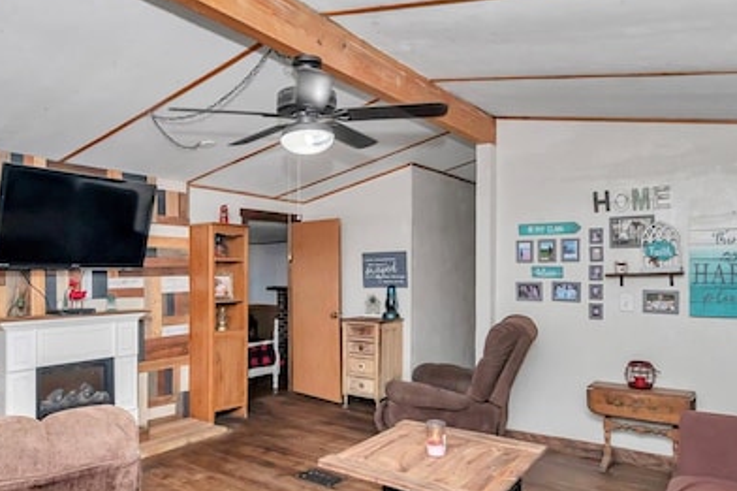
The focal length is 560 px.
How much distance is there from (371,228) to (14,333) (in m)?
3.66

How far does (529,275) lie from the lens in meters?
4.74

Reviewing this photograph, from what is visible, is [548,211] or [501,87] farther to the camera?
[548,211]

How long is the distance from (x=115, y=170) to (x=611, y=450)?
4421mm

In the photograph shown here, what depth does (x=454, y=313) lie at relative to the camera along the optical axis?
22.1ft

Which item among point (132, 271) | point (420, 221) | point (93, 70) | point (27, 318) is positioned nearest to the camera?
point (93, 70)

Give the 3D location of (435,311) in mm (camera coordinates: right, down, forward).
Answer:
(712, 737, 6332)

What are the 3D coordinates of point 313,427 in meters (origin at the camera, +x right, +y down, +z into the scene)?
(-0.51, 1.64, 4.96)

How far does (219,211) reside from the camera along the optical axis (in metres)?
5.54

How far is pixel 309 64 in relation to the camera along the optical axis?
265cm

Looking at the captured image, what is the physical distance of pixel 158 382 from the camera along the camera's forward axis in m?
4.87

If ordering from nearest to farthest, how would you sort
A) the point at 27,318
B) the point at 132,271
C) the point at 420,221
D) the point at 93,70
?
the point at 93,70
the point at 27,318
the point at 132,271
the point at 420,221

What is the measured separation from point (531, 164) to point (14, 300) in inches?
163

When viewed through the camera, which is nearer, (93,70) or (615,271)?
(93,70)

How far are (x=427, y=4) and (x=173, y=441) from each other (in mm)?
3680

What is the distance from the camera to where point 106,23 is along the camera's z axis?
8.63ft

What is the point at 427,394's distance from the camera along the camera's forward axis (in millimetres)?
4139

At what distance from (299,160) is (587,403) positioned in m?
3.25

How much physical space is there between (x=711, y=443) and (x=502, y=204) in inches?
97.6

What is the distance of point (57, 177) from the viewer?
3811mm

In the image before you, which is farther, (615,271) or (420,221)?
(420,221)

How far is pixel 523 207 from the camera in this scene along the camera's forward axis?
479 centimetres

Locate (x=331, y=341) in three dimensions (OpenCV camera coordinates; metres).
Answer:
(-0.42, 1.04, 6.05)
